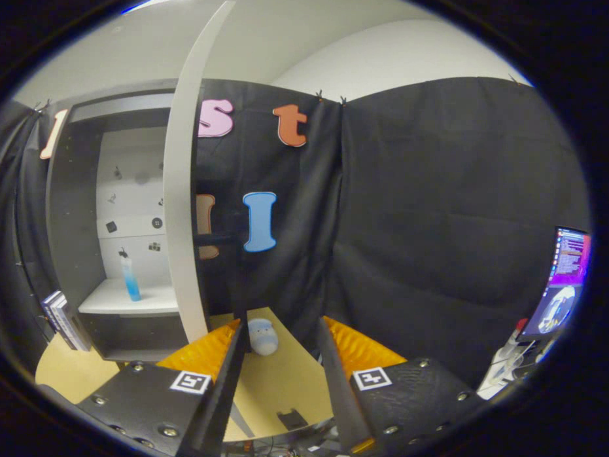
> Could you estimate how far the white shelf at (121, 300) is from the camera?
38.0 cm.
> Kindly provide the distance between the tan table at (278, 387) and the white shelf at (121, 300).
53.1 cm.
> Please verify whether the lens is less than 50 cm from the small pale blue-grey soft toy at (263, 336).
No.
